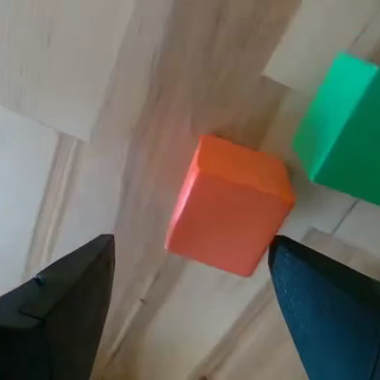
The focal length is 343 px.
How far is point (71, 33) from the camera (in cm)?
11.2
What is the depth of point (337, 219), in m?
0.13
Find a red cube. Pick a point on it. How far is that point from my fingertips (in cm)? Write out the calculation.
Where the fingertips would meet: pixel (198, 252), depth: about 11.0 cm
Red cube: pixel (230, 205), depth: about 9.8 cm
Ahead = object depth - fingertip depth = 9.8 - 11.0 = -1.2 cm
Right of the fingertips: about 0.8 cm
Down from the fingertips: about -1.6 cm
Total distance = sqrt(ahead^2 + right^2 + down^2) = sqrt((-1.2)^2 + 0.8^2 + (-1.6)^2) = 2.2 cm
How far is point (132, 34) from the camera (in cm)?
10.9
